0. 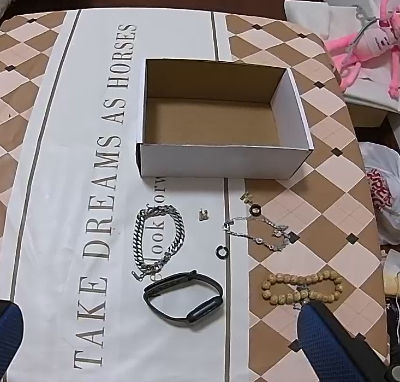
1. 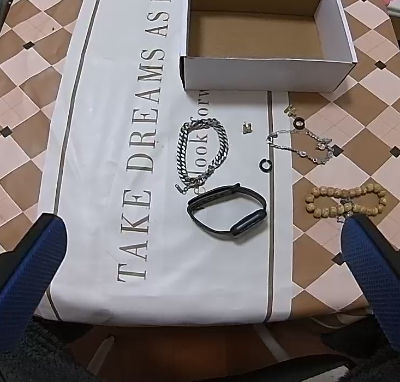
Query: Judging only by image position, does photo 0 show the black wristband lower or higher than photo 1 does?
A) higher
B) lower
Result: B
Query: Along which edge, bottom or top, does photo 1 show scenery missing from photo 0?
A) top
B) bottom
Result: B
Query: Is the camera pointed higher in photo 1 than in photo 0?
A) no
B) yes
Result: A
